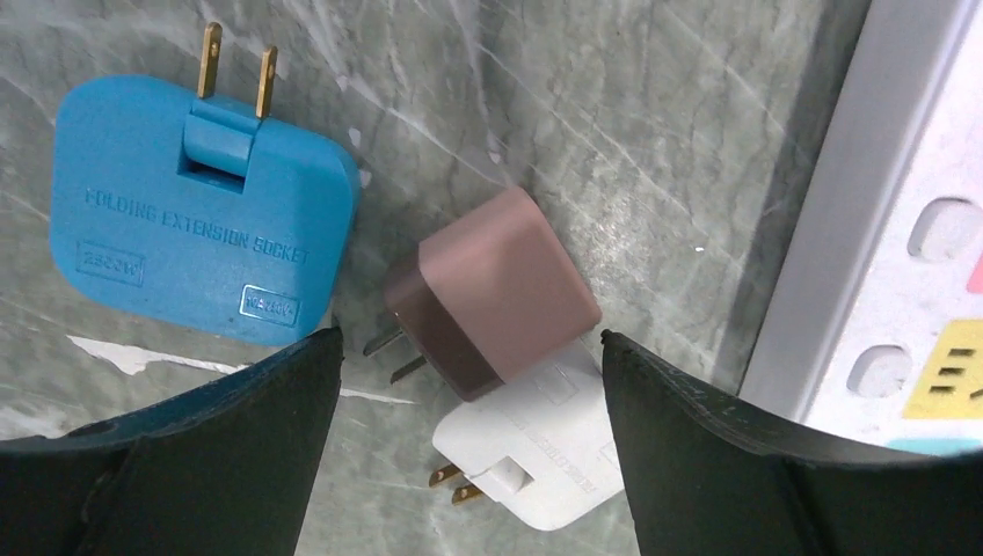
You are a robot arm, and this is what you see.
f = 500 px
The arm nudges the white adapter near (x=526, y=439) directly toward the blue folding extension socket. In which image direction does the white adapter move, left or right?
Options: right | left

left

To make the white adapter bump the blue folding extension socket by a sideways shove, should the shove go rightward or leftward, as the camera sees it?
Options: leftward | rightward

leftward

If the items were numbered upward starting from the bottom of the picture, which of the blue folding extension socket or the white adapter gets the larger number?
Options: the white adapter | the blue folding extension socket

the blue folding extension socket

